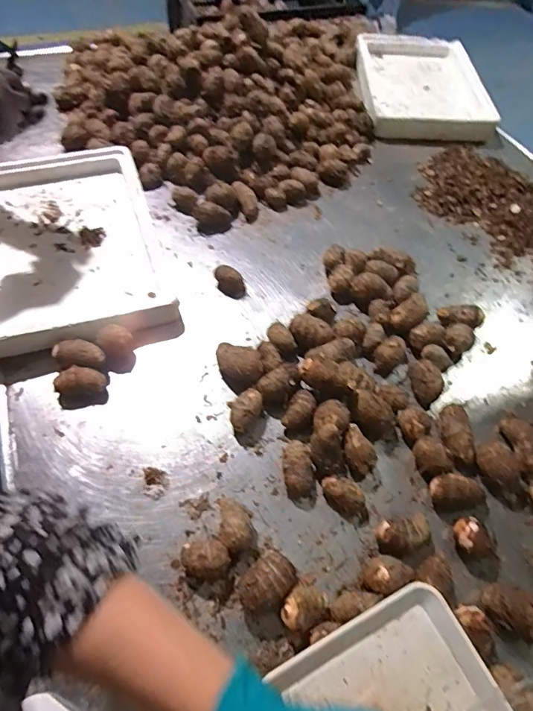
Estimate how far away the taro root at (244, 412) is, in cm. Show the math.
Endpoints: (245, 390), (245, 434)
Real span ≈ 6.2 cm
Apparent span = 434 − 390 = 44 px
Focal length ≈ 440 px
Depth = focal length × real span / apparent span = 440 × 6.2 / 44 = 62.0 cm
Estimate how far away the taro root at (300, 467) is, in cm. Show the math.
Endpoints: (293, 440), (303, 500)
Real span ≈ 8.0 cm
Apparent span = √((303 − 293)² + (500 − 440)²) = 61 px
Depth = focal length × real span / apparent span = 440 × 8.0 / 61 = 57.7 cm
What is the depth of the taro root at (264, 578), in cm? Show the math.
Endpoints: (287, 558), (246, 612)
Real span ≈ 7.7 cm
Apparent span = √((287 − 246)² + (612 − 558)²) = 68 px
Depth = focal length × real span / apparent span = 440 × 7.7 / 68 = 49.8 cm
